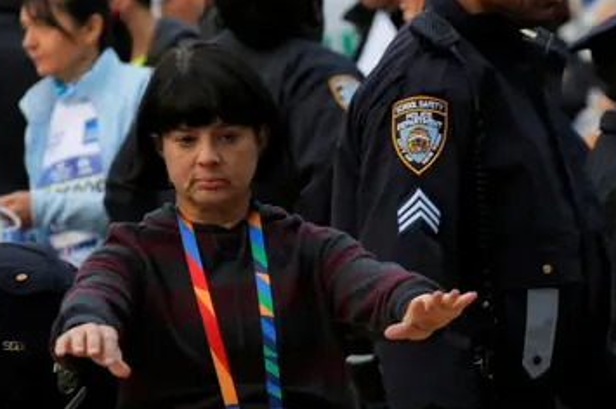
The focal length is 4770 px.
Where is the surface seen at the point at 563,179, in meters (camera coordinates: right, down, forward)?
(0.57, -0.06, 10.62)

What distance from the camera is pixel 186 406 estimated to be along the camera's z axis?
882 cm

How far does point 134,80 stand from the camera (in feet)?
44.5

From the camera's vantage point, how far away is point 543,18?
1091cm

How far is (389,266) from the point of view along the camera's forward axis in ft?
29.0

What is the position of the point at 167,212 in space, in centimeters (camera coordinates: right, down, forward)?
(-27, 2, 915)

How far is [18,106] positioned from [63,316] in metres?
7.00

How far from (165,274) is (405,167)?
1.48m

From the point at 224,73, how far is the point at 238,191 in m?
0.26

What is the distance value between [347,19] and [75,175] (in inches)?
176

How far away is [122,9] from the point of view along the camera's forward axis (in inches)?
646

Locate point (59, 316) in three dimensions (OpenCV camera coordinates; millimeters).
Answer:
(-430, 194, 8278)

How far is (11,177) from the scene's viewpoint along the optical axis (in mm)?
15278

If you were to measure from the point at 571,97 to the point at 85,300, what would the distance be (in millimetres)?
16335

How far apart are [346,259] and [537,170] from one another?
5.45ft

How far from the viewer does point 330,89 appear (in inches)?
521

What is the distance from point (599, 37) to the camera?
11.8 meters

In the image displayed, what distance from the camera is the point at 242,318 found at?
8840 mm
